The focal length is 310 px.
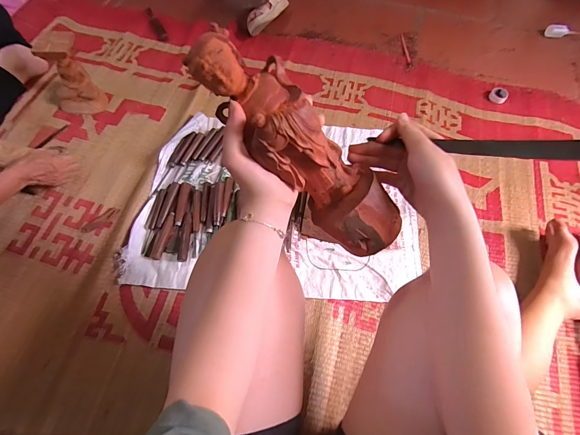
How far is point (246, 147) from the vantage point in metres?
0.30

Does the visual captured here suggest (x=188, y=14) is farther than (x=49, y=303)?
Yes

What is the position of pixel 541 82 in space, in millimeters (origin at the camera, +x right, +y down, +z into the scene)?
(775, -415, 962)

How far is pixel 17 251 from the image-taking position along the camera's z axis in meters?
0.71

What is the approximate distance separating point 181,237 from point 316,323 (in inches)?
14.27

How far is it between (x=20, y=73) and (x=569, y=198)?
1531 mm

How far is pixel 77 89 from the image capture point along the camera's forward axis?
854 mm

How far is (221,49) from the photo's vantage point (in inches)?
10.29

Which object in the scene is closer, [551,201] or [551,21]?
[551,201]

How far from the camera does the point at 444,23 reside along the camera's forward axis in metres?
1.06

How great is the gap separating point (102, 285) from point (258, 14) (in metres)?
0.86

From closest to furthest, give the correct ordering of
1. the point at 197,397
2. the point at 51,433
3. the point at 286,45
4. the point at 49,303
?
the point at 197,397
the point at 51,433
the point at 49,303
the point at 286,45

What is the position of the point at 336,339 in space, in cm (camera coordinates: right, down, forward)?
(9.6, 25.3, 64.7)

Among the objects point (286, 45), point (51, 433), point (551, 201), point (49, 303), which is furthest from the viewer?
point (286, 45)

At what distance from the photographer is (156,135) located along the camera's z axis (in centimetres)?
86.6

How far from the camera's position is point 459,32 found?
3.436 ft

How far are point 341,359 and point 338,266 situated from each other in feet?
0.63

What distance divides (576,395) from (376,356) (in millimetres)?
544

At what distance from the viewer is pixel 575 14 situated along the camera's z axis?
1.09m

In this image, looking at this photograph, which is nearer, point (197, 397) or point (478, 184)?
point (197, 397)

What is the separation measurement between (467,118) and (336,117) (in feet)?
1.25

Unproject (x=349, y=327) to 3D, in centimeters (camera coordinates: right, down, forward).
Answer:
(12.6, 23.4, 66.3)

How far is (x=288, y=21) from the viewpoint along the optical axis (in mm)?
1040
